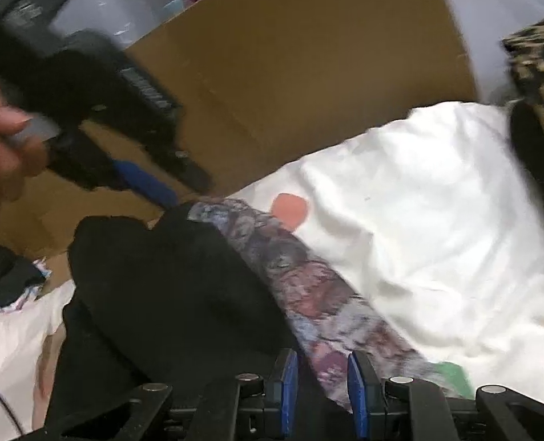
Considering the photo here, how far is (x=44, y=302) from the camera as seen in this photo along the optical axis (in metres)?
0.552

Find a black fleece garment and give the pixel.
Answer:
(170, 282)

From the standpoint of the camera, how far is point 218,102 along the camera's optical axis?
0.440m

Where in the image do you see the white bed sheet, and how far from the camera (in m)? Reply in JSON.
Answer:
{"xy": [444, 225], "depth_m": 0.258}

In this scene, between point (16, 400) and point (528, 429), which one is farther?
point (16, 400)

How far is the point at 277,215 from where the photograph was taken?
0.386 metres

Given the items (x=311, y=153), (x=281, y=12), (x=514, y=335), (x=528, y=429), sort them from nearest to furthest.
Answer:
(x=528, y=429)
(x=514, y=335)
(x=281, y=12)
(x=311, y=153)

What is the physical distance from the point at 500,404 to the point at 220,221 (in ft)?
1.027

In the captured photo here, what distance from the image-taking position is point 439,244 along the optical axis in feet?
0.812

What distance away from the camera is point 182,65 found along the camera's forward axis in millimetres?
425

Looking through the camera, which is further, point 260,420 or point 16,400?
point 16,400

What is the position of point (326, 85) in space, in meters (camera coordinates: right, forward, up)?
(0.050, 0.391, 0.131)

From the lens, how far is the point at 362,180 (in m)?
0.342

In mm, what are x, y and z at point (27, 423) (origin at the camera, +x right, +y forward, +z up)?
(-268, 355, -202)

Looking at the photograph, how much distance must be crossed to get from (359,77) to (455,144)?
0.123 m

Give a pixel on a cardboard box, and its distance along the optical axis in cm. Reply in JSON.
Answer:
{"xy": [319, 43], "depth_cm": 35.9}

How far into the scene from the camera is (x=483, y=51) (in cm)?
33.7

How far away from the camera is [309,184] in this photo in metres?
0.383

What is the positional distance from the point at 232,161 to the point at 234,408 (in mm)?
436

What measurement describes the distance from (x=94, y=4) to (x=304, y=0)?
335mm
